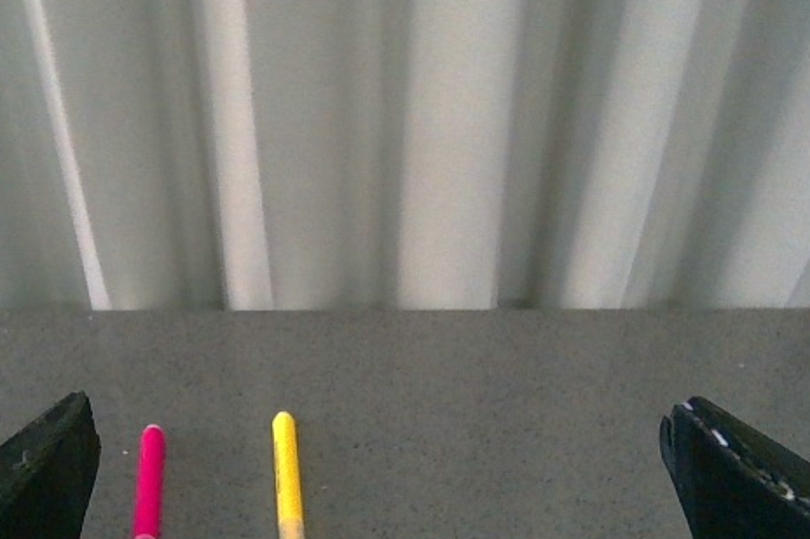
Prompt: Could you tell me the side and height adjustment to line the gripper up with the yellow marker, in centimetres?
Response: Left 2.7 cm, down 28.2 cm.

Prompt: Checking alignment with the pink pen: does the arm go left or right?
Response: Left.

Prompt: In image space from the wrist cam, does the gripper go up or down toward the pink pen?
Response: Down.

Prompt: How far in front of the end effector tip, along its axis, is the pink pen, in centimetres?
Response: 26.1 cm.

